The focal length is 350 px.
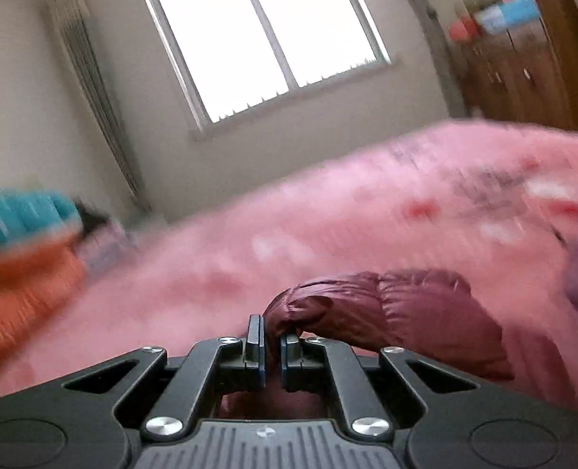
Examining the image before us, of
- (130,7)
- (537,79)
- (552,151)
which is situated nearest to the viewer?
(552,151)

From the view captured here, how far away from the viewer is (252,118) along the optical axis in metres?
2.229

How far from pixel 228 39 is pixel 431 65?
1393mm

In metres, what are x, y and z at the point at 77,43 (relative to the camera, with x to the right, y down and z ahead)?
(-1.512, -1.407, 1.948)

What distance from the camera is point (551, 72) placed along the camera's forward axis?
3.758 feet

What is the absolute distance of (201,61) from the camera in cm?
216.4

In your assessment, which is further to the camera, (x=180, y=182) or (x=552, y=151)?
(x=180, y=182)

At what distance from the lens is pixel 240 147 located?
2.279 meters

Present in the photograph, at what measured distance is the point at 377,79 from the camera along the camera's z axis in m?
2.150

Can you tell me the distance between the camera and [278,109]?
2214mm

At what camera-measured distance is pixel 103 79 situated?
81.76 inches

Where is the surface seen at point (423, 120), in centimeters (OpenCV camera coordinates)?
(91.2, -78.9, 220.9)

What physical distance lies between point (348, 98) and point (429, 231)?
1898 millimetres

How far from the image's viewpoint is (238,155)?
7.524 ft

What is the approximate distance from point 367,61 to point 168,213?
5.719ft

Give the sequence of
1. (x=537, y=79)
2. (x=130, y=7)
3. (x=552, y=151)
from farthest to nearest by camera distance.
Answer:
(x=130, y=7) → (x=537, y=79) → (x=552, y=151)

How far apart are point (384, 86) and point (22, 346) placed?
7.684ft

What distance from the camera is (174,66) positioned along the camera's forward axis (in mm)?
2111

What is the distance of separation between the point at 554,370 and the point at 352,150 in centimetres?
220.6

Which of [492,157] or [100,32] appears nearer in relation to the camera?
[492,157]

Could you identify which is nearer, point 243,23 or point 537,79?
point 537,79

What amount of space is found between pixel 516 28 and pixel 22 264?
6.922ft

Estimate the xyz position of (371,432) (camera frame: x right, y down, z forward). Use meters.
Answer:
(0.015, 0.036, 0.056)
